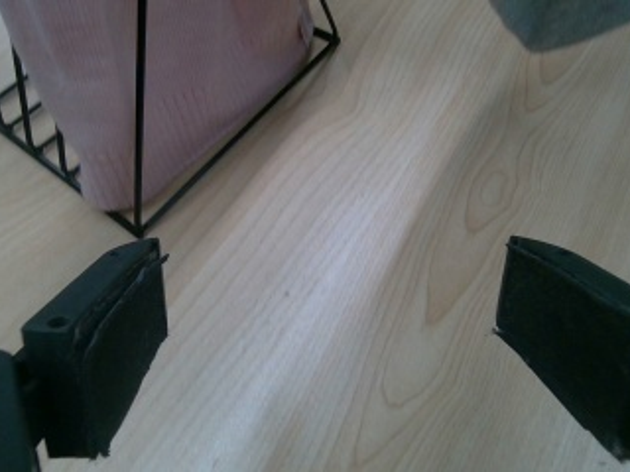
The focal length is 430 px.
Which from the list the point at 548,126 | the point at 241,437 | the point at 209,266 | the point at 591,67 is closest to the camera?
the point at 241,437

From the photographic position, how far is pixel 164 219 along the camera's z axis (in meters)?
0.231

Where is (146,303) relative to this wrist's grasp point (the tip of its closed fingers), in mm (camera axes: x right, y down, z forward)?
(-36, 6, -29)

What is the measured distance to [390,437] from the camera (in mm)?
181

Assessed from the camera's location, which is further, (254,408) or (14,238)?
(14,238)

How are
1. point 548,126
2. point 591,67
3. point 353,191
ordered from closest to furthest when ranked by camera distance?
point 353,191
point 548,126
point 591,67

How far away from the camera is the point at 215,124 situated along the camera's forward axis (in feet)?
0.791

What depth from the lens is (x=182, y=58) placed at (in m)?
0.197

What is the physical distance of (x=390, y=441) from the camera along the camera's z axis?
18.1cm

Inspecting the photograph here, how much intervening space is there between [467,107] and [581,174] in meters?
0.074

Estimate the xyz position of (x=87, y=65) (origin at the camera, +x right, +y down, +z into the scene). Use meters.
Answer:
(-0.087, -0.065, 0.157)

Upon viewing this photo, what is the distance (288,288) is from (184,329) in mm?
54

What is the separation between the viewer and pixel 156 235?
22.6 cm

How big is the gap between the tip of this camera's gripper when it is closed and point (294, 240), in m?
0.112

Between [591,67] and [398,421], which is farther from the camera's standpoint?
[591,67]

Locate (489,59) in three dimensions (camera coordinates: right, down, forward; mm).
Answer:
(115, -117, 291)

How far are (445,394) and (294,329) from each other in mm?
72

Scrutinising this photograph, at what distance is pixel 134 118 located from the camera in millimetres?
184

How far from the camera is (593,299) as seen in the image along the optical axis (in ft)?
0.243

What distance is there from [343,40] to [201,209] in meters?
0.163

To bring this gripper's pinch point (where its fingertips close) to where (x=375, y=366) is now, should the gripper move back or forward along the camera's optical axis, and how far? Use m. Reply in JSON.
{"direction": "forward", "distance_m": 0.081}

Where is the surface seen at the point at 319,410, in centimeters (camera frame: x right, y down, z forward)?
(0.2, 7.6, 18.6)

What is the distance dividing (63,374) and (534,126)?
276mm

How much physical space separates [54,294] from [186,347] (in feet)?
0.253

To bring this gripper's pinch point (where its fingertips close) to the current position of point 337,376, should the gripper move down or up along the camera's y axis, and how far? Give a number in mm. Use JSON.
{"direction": "down", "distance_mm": 56}

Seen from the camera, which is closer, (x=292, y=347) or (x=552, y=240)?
(x=292, y=347)

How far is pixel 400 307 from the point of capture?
0.684 feet
